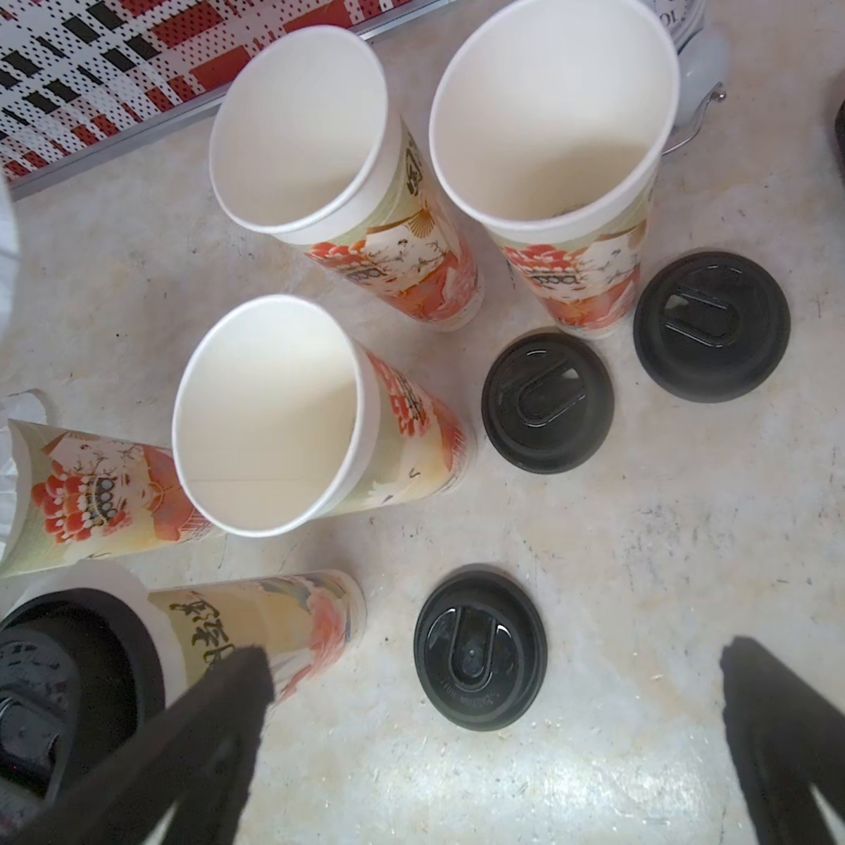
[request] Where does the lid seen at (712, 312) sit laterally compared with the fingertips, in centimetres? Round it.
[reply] 13 centimetres to the right
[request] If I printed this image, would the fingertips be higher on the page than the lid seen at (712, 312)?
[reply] no
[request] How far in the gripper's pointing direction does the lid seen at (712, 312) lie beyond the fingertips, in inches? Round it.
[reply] approximately 9 inches
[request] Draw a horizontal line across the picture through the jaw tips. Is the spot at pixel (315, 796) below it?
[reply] yes
